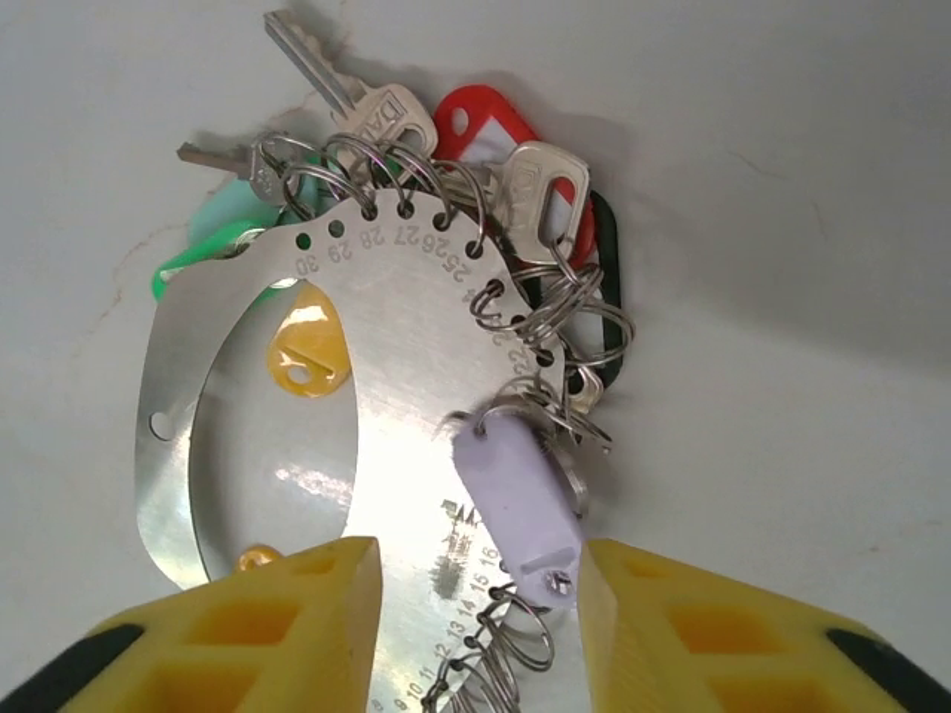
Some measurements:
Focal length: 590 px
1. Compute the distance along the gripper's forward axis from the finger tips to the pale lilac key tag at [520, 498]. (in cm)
3.7
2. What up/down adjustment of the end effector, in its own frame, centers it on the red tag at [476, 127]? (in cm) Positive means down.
-6.0
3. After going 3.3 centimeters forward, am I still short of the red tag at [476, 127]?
yes
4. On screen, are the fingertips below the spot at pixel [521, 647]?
no
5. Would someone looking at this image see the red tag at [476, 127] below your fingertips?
no
